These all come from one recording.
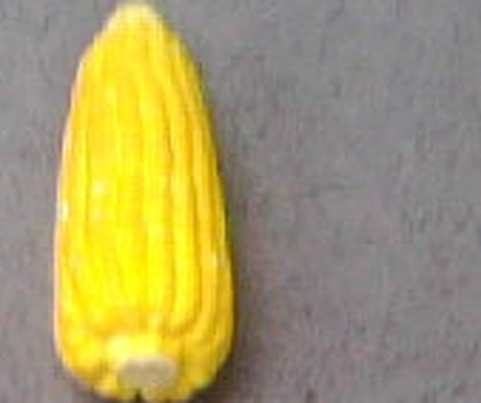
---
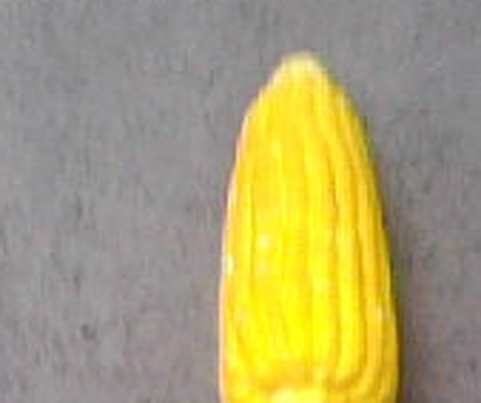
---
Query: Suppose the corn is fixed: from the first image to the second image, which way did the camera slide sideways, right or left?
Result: left
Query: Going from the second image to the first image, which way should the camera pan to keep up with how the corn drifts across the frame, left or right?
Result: left
